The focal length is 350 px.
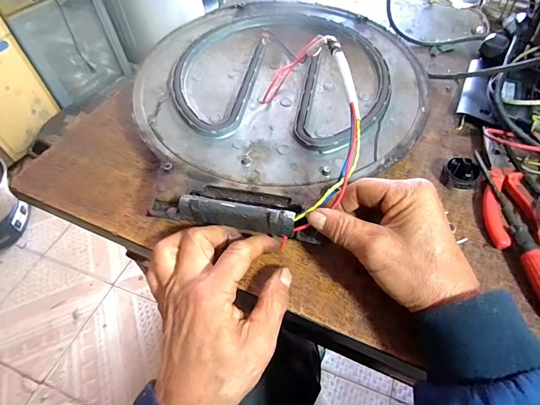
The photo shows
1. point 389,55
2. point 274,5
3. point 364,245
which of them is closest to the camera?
point 364,245

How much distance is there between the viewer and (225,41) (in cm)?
44.9

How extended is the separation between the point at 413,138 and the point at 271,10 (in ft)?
0.94

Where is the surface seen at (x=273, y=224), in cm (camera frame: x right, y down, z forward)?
(0.4, 1.7, 29.1)

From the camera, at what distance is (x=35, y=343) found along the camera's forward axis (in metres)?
1.11

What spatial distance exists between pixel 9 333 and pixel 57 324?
148mm

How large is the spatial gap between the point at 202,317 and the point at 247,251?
57mm

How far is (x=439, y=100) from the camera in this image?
0.43 m

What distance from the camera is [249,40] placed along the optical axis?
0.45 meters

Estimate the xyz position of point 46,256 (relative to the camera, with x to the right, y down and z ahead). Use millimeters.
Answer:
(-764, 180, 1273)

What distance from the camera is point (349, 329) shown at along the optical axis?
0.28 meters

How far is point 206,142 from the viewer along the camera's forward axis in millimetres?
356

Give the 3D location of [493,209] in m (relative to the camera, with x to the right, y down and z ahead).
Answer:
(0.211, 0.006, 0.318)

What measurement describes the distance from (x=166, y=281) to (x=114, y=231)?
0.281 ft

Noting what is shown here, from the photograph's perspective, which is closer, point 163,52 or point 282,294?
point 282,294

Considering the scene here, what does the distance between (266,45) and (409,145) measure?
22.1 centimetres

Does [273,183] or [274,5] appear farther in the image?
[274,5]

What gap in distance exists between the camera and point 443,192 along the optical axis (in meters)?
0.35

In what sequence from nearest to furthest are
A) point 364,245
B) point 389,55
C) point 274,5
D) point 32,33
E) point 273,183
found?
point 364,245, point 273,183, point 389,55, point 274,5, point 32,33

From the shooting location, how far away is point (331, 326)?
0.28 metres

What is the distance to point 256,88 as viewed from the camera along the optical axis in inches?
15.63

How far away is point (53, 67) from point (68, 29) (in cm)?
22.0
